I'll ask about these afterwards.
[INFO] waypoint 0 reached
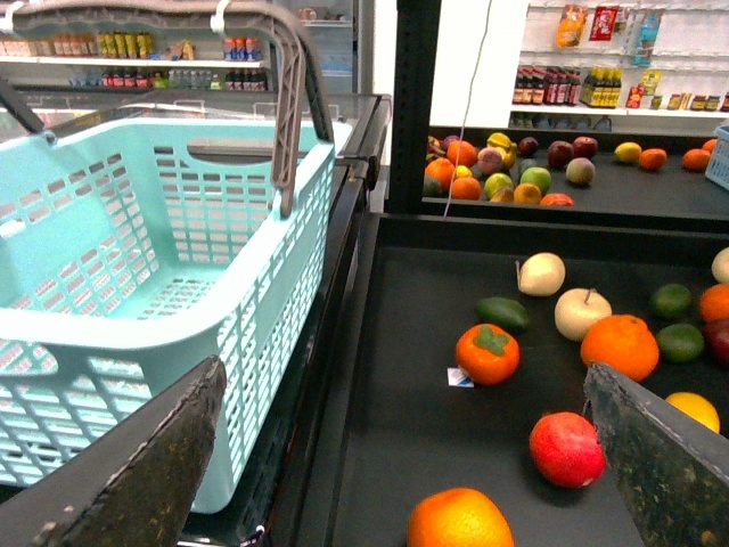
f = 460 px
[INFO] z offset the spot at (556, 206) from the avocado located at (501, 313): 32.7 cm
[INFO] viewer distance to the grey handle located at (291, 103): 25.5 cm
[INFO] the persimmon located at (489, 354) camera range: 61.3 cm
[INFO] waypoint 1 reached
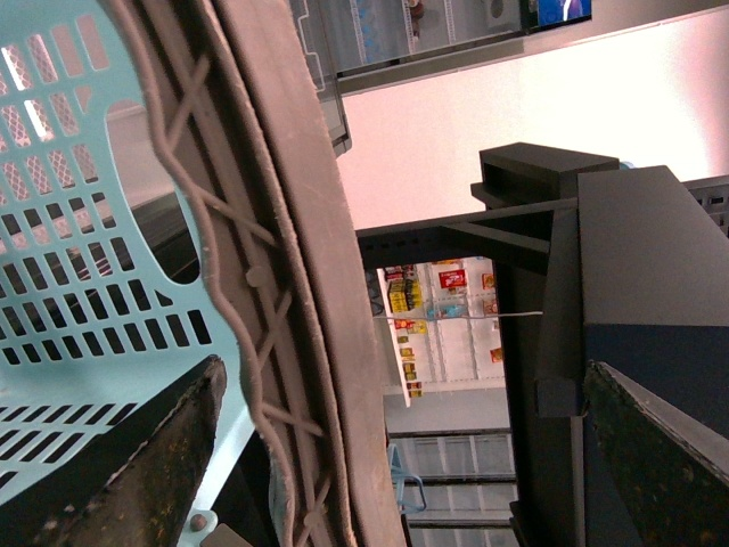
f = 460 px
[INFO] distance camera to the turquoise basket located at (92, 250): 27.5 cm
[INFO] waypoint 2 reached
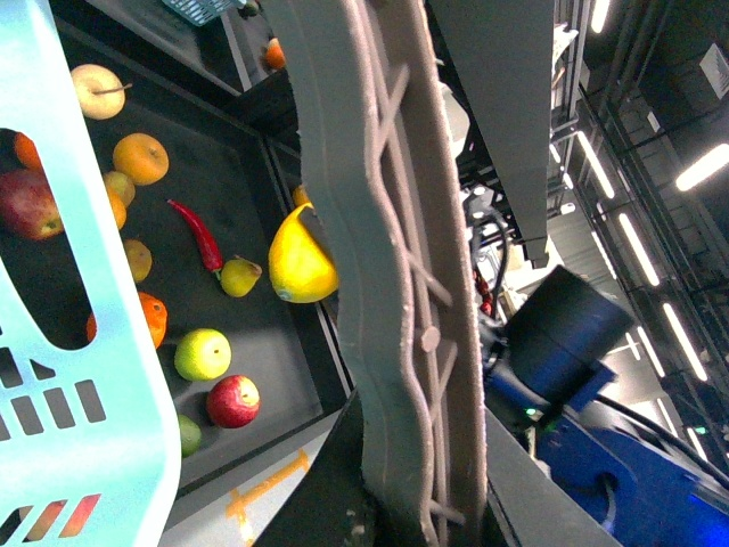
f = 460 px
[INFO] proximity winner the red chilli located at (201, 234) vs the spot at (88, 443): the spot at (88, 443)
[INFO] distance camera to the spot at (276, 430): 81.6 cm
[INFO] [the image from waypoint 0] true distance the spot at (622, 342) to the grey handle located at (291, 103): 56.9 cm
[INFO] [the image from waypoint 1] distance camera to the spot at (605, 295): 29.4 cm
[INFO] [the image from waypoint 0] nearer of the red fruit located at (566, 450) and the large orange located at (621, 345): the red fruit
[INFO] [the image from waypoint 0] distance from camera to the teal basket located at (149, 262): 51.8 cm
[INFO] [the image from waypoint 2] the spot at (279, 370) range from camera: 89.7 cm
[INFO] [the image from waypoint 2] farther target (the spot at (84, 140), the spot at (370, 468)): the spot at (84, 140)
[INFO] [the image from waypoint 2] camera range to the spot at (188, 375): 66.7 cm
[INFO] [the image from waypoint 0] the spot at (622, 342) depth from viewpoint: 61.8 cm
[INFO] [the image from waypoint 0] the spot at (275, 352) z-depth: 31.9 cm
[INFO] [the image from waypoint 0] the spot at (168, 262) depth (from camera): 55.1 cm
